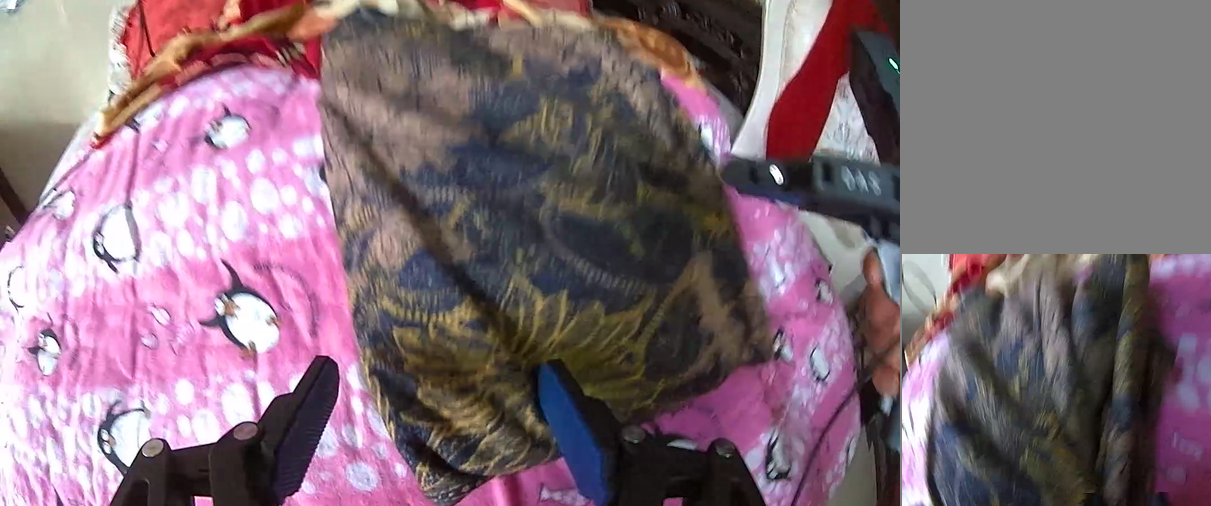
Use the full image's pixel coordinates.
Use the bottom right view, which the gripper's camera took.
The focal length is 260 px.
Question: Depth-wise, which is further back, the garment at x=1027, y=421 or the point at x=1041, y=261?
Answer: the point at x=1041, y=261

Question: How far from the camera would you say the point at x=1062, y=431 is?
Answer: 144 mm

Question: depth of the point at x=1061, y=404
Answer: 148 mm

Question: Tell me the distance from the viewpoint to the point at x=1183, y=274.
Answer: 206 mm

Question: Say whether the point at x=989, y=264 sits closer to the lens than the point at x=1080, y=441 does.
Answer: no

